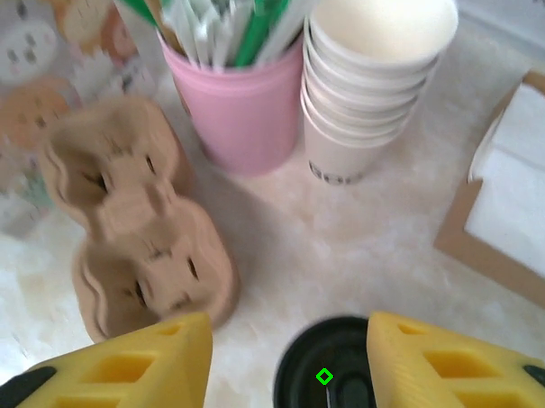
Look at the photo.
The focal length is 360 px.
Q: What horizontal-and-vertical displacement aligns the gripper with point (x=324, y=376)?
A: Shift 0.020 m to the right and 0.107 m down.
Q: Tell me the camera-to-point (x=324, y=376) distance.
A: 0.199 m from the camera.
